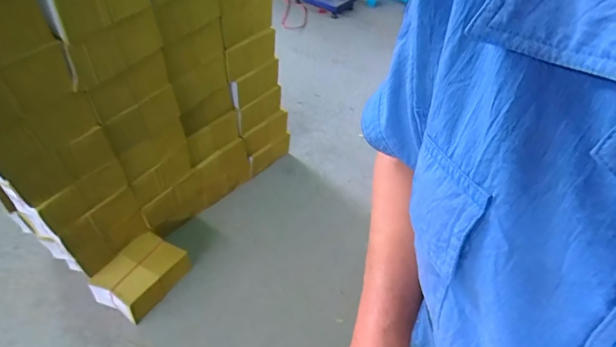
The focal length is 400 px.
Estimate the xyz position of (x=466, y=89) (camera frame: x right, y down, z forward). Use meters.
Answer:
(0.086, -0.045, 0.217)

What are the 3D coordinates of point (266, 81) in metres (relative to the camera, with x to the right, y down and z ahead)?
(-0.157, -0.347, 1.506)

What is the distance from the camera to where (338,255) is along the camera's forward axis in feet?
4.576

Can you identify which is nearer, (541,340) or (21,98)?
(541,340)

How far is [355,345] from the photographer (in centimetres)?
31.7

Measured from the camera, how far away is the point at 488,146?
0.642ft

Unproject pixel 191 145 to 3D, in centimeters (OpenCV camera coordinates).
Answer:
(-38.6, -9.3, 132.8)

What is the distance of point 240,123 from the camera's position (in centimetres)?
151.0

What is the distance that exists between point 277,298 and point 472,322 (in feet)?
3.598

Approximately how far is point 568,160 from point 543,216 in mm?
28

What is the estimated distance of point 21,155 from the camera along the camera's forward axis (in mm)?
818

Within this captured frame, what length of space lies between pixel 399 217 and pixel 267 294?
981 mm

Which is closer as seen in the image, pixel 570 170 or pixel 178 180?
pixel 570 170

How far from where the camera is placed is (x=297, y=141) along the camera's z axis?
1.874 meters

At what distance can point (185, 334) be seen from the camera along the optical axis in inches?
45.43

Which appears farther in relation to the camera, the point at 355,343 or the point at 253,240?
the point at 253,240

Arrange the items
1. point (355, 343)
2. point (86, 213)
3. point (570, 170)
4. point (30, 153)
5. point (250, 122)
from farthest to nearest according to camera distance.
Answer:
point (250, 122) → point (86, 213) → point (30, 153) → point (355, 343) → point (570, 170)

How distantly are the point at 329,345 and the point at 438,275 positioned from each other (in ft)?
3.599

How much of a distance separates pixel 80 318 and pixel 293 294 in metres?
0.646

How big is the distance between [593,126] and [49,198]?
1.023m

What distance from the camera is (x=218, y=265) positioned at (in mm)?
1307

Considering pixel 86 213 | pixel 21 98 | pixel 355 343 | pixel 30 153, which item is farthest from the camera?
pixel 86 213

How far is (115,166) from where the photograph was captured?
3.443ft
